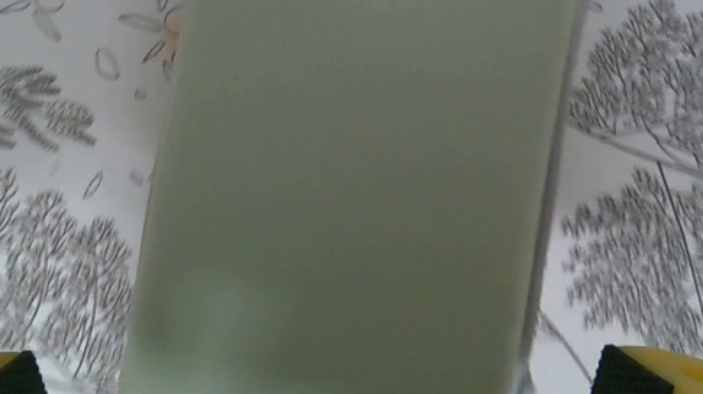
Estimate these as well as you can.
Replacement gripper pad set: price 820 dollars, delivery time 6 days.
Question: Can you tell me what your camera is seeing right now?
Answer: I see a large, plain greenish-grey rectangular object lying on a white surface patterned with dark plant-like drawings, with black and yellow gripper tips at the bottom corners.

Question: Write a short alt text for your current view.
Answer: A pale green rectangular object on a white, botanical-patterned surface between two gripper tips.

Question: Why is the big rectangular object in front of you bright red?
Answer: It isn't bright red; it's a muted greenish grey.

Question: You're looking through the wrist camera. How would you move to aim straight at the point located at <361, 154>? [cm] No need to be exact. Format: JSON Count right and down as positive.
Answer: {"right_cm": 1, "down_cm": -3}

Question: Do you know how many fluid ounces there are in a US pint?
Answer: There are 16 US fluid ounces in a US pint.

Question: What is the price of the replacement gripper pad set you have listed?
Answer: The gripper pad set is priced at 820 dollars.

